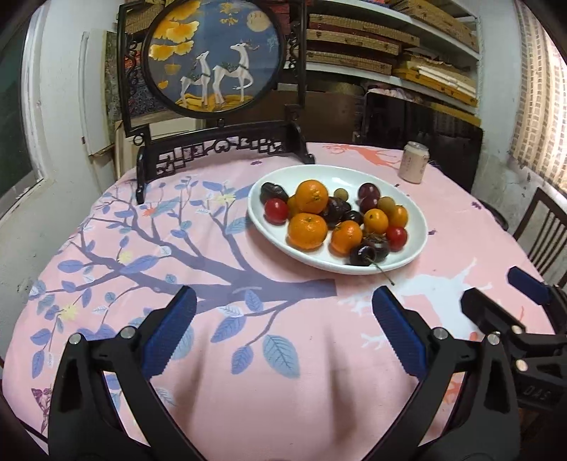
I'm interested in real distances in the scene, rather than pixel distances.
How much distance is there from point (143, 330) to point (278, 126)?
494 mm

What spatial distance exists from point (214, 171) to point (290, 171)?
0.572 ft

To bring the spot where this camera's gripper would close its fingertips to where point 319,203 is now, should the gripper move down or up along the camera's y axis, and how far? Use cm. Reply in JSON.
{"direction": "up", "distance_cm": 5.9}

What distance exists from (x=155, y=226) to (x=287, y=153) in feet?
1.220

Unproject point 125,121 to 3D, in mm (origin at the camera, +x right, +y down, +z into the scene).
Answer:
(-308, -202, 307)

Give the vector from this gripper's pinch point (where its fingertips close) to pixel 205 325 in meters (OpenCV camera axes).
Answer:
(-0.071, 0.057, 0.045)

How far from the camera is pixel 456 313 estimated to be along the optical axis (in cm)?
17.7

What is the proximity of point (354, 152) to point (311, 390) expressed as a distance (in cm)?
59.8

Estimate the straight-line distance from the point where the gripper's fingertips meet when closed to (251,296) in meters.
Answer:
0.089

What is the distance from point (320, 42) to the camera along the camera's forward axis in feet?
2.858

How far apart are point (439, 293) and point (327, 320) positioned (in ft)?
0.487

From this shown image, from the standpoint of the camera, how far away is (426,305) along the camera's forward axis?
0.193 meters

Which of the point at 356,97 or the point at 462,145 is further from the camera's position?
the point at 462,145

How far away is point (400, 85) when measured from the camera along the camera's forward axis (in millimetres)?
971

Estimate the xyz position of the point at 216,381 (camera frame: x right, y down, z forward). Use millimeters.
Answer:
(-53, 123, 134)

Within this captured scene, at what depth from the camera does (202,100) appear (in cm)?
36.4

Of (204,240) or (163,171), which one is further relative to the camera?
(163,171)

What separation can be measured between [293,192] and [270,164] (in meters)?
0.150

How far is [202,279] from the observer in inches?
8.60

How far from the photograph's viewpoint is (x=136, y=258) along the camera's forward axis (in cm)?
23.6

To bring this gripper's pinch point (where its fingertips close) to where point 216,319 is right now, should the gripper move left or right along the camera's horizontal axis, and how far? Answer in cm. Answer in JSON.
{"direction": "left", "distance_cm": 6.1}

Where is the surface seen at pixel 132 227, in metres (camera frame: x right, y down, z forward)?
(-0.239, 0.005, 0.287)

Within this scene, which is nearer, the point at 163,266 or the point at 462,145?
the point at 163,266

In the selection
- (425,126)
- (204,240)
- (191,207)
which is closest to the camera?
(204,240)

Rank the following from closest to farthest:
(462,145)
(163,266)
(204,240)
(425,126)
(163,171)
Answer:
1. (163,266)
2. (204,240)
3. (163,171)
4. (462,145)
5. (425,126)

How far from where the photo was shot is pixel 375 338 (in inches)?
6.65

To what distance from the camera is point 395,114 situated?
0.976 m
